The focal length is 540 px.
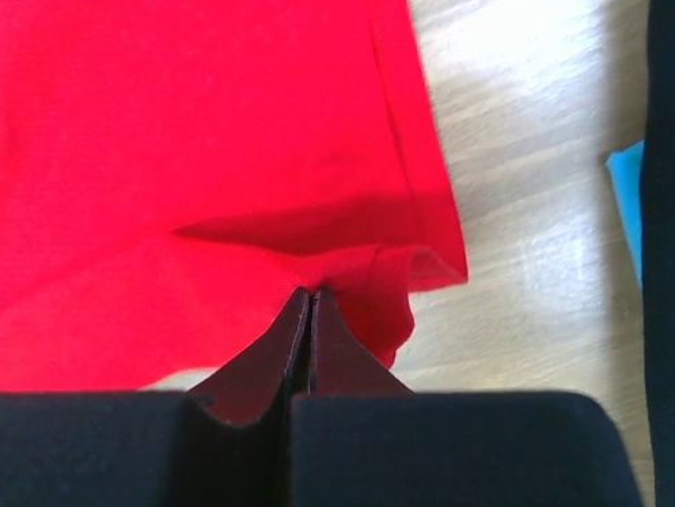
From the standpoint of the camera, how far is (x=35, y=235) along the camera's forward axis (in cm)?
22.5

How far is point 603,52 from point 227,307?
174 mm

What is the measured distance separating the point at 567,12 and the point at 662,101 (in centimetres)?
5.2

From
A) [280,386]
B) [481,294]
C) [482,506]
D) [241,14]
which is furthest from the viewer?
[481,294]

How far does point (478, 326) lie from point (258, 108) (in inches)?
5.14

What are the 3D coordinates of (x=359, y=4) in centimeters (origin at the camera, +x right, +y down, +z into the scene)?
(0.8, -9.4, 19.7)

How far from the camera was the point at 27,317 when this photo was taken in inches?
9.24

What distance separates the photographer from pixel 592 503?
30mm

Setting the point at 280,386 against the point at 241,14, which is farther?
the point at 241,14

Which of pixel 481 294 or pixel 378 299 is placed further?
pixel 481 294

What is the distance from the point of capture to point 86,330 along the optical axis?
231 mm

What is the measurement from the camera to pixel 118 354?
0.23 metres

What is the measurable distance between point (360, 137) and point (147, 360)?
13.3 cm

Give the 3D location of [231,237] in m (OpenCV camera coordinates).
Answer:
(-0.043, -0.007, 0.218)

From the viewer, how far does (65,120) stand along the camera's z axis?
0.21 meters

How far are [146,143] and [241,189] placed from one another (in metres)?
0.04

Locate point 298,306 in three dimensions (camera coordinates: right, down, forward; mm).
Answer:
(-9, 13, 129)

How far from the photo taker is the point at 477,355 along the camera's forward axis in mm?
237

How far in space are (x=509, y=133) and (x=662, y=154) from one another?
0.06 m

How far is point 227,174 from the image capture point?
213 mm

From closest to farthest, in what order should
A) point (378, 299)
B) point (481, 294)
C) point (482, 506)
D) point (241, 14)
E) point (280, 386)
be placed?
point (482, 506)
point (280, 386)
point (378, 299)
point (241, 14)
point (481, 294)

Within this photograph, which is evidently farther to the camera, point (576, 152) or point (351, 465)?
point (576, 152)

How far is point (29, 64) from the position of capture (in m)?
0.21
